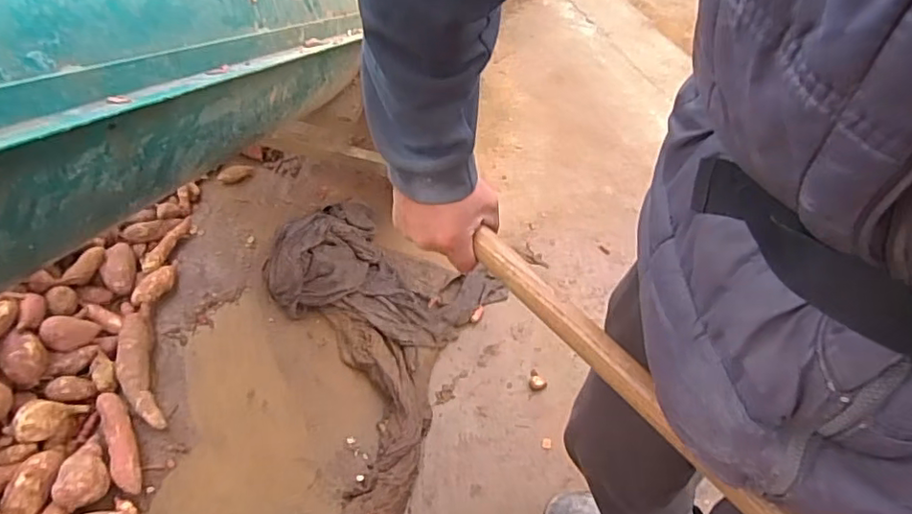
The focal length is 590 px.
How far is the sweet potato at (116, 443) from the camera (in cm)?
118.9
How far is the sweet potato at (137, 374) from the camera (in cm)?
130.4
